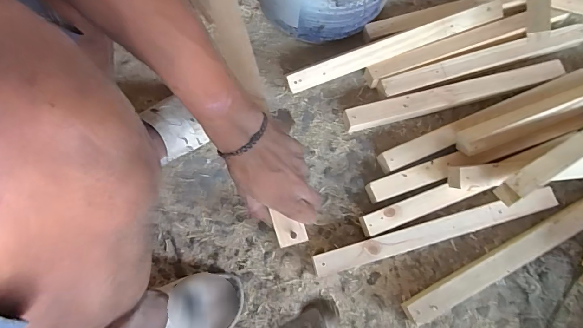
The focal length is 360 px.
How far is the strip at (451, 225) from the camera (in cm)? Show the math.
Endpoints: (314, 267), (554, 196)
Physical size ≈ 42.8 cm
Apparent size = √((554 − 314)² + (267 − 196)²) = 250 px
Depth = focal length × physical size ÷ apparent size = 360 × 42.8 ÷ 250 = 61.6 cm
